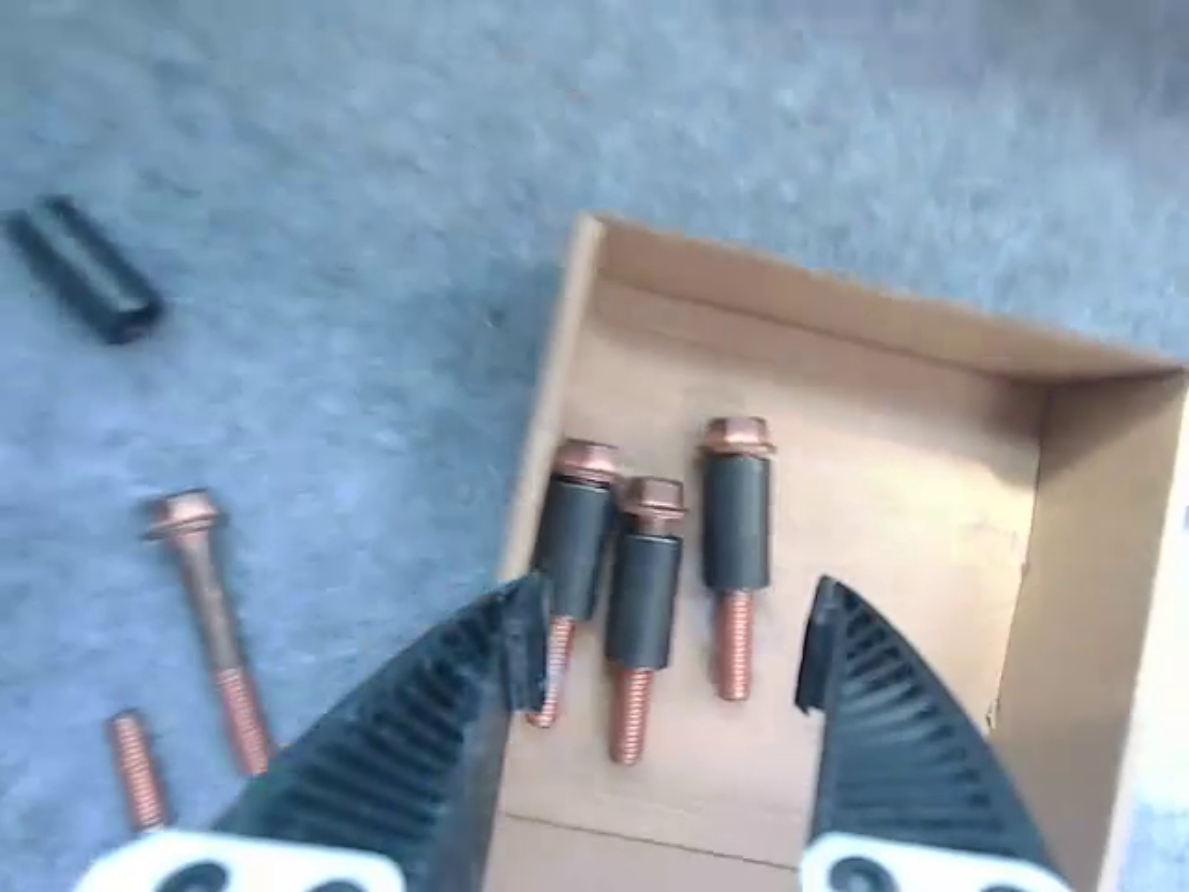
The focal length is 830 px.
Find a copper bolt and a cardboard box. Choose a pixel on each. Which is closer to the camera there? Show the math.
Copper bolt: pixel (182, 515), depth ≈ 20.5 cm
Cardboard box: pixel (979, 469), depth ≈ 24.4 cm
Comparison: 20.5 < 24.4
Closer: copper bolt
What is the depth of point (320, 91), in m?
0.224
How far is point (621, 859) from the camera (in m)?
0.230
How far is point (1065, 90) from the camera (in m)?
0.251
